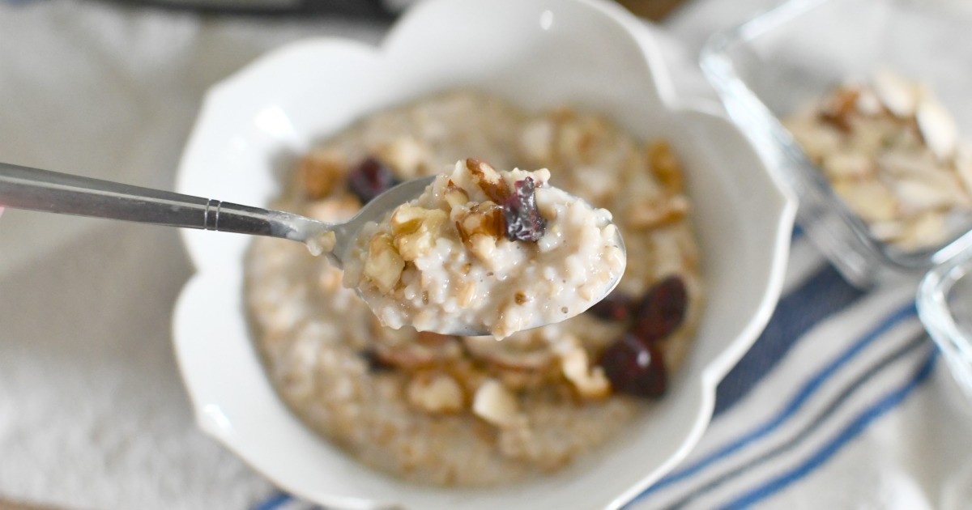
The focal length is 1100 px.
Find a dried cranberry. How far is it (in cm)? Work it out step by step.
Position in the image: (635, 367)
Endpoints: (607, 348), (665, 388)
Span in pixels = sqrt((665 - 607)^2 + (388 - 348)^2) = 70 px
True span ≈ 1.6 cm
Distance = focal length * true span / span in pixels = 1100 * 1.6 / 70 = 25.1 cm
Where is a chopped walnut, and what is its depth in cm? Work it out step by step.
Position in the image: (656, 212)
Endpoints: (625, 218), (687, 206)
Span in pixels = sqrt((687 - 625)^2 + (218 - 206)^2) = 63 px
True span ≈ 1.5 cm
Distance = focal length * true span / span in pixels = 1100 * 1.5 / 63 = 26.2 cm
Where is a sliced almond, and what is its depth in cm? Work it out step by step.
Position in the image: (924, 193)
Endpoints: (894, 193), (961, 197)
Span in pixels = sqrt((961 - 894)^2 + (197 - 193)^2) = 67 px
True span ≈ 1.6 cm
Distance = focal length * true span / span in pixels = 1100 * 1.6 / 67 = 26.3 cm
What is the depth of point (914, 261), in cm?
26.1
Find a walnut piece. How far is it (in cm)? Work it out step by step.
Position in the image: (434, 393)
Endpoints: (408, 385), (462, 399)
Span in pixels = sqrt((462 - 408)^2 + (399 - 385)^2) = 56 px
True span ≈ 1.3 cm
Distance = focal length * true span / span in pixels = 1100 * 1.3 / 56 = 25.5 cm
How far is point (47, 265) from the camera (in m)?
0.282
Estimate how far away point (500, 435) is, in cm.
25.0
